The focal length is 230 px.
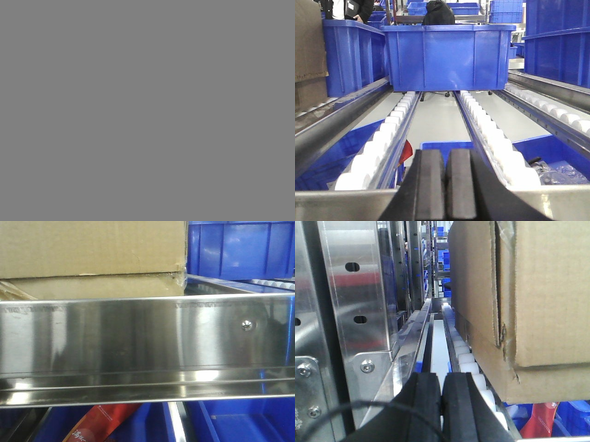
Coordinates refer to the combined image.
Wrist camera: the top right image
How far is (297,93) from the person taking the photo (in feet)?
1.298

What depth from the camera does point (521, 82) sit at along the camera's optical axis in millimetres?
792

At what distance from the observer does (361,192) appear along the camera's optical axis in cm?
15.2

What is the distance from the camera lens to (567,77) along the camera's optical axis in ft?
2.234

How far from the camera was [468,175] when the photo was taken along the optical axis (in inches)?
3.45

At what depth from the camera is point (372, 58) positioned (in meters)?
0.676

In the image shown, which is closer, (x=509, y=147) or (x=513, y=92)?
(x=509, y=147)

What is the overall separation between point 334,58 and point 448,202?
493 mm

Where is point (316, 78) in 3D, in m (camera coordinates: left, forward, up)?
(0.252, 0.459, 0.048)

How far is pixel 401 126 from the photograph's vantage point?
38.0cm

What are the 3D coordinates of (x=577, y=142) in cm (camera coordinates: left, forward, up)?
(-19.1, 32.4, -5.6)

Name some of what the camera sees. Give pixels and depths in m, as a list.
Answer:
- carton (309, 51): 0.422 m

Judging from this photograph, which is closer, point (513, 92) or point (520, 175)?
point (520, 175)

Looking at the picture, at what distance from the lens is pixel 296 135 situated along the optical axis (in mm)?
262

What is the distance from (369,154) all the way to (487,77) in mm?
441

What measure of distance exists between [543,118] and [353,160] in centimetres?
33.7

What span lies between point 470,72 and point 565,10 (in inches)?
13.83
